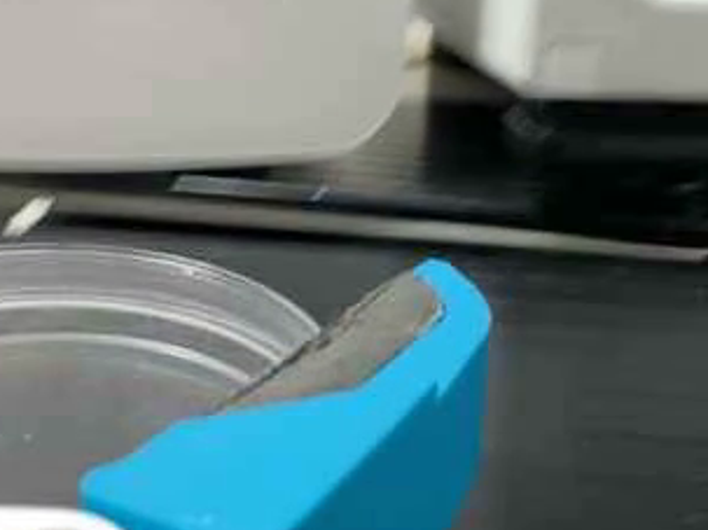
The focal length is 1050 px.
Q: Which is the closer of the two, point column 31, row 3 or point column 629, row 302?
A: Point column 629, row 302.
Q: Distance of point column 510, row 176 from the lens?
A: 36.3cm.
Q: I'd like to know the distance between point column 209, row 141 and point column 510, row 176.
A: 10.4cm.
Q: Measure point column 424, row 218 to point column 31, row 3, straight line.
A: 14.0cm.
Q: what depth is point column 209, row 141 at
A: 34.6cm.
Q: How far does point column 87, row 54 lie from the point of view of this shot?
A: 33.3cm.
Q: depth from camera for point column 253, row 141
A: 34.7cm.
